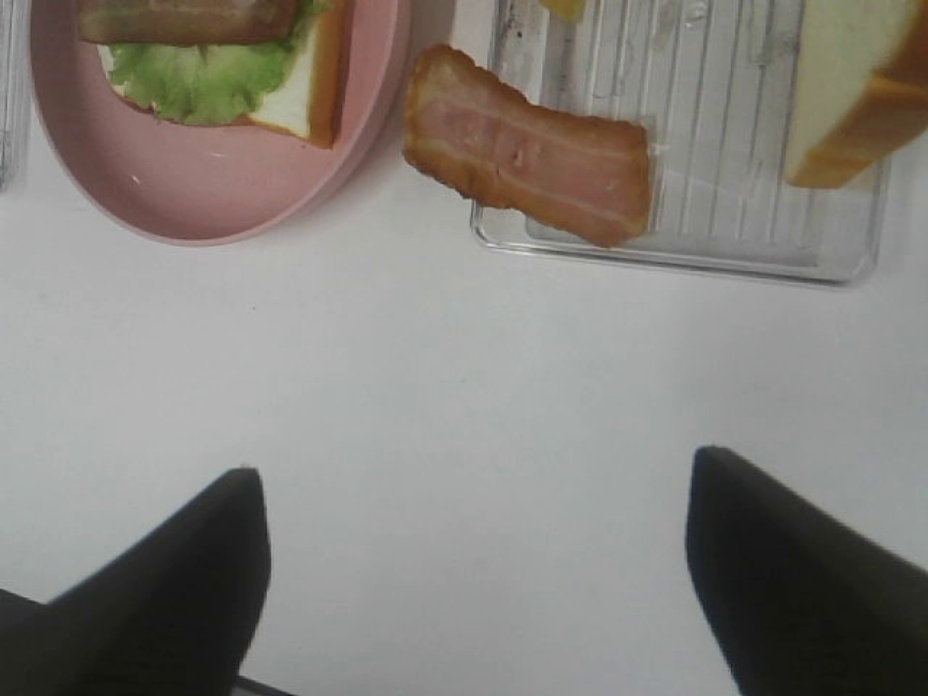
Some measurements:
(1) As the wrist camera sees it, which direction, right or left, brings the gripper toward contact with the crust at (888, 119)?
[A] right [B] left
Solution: [A] right
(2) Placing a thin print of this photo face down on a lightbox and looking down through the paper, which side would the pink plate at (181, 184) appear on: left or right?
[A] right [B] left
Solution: [A] right
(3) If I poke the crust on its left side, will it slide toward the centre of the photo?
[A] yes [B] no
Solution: [B] no
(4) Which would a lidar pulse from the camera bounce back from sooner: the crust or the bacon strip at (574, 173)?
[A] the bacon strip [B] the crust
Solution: [B] the crust
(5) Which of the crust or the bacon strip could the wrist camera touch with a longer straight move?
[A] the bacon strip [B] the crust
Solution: [A] the bacon strip
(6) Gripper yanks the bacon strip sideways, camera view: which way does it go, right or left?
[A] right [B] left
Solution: [B] left
